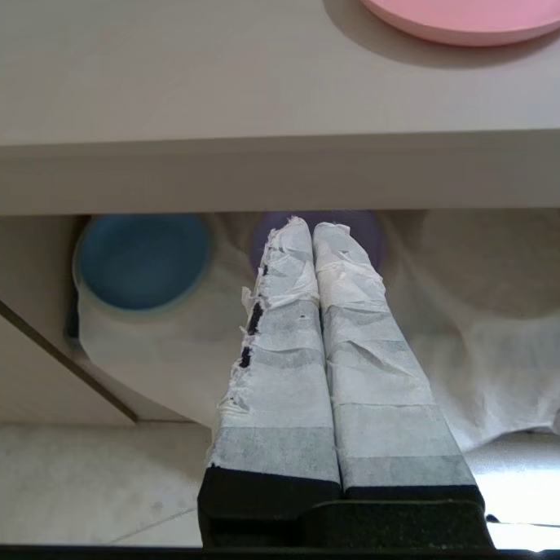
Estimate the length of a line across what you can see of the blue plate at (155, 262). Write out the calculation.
Real size: about 19.7 cm
Edge pixels: (79, 262), (208, 262)
Size in pixels = 208 - 79 = 129 px
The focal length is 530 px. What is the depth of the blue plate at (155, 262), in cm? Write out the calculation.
Depth = focal length * real size / size in pixels = 530 * 19.7 / 129 = 80.9 cm
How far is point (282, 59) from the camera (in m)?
0.399
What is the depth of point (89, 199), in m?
0.454
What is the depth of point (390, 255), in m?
0.804
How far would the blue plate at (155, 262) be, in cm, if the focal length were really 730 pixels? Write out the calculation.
Depth = focal length * real size / size in pixels = 730 * 19.7 / 129 = 111.5 cm
